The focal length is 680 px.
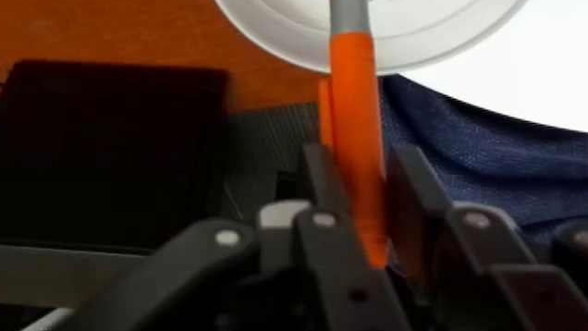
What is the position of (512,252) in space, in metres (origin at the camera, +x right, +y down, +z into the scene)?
(0.037, 0.015, 0.121)

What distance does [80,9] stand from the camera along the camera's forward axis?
1170mm

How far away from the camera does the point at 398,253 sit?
0.154m

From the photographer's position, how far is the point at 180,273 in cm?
11.0

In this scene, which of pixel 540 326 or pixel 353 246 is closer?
pixel 540 326

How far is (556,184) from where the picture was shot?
0.555 meters

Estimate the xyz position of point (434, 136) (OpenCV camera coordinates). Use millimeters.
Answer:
(102, -22, 508)

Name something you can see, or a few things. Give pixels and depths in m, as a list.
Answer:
- dark blue cloth (563, 173): 0.548 m

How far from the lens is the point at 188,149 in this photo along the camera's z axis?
1184 millimetres

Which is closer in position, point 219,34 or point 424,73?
point 424,73

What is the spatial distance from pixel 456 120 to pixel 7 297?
982 mm

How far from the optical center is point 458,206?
0.136 metres

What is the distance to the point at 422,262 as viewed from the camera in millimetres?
140

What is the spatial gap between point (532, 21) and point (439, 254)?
247mm

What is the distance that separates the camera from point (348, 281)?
0.340 feet

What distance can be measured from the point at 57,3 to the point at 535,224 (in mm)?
914

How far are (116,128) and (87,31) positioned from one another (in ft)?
0.614

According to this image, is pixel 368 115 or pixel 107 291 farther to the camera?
pixel 368 115
